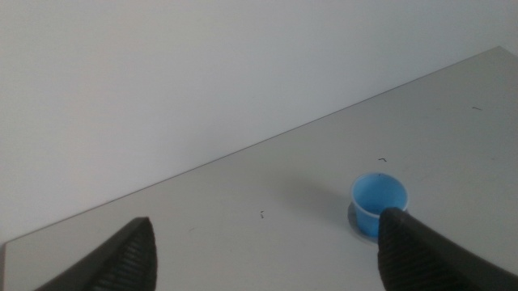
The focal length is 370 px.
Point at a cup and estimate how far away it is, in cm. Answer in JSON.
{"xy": [378, 192], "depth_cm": 53.4}
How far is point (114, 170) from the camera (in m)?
0.593
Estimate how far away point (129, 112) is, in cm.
53.4
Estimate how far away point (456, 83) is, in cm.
75.2
